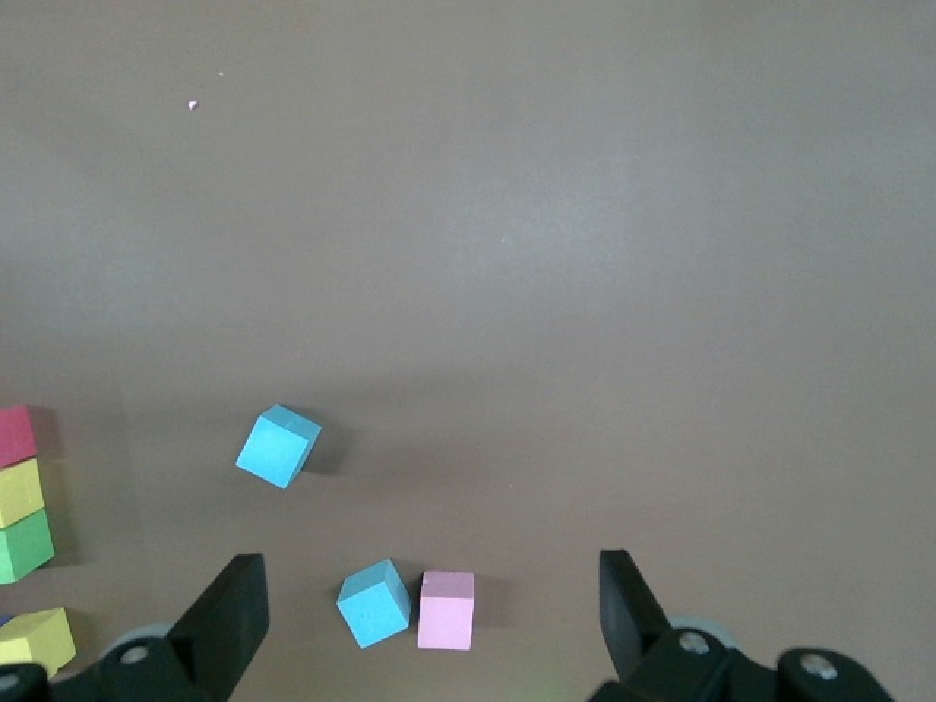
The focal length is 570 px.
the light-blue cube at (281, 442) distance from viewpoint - 60 cm
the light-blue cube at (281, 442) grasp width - 6 cm
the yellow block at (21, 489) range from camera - 62 cm
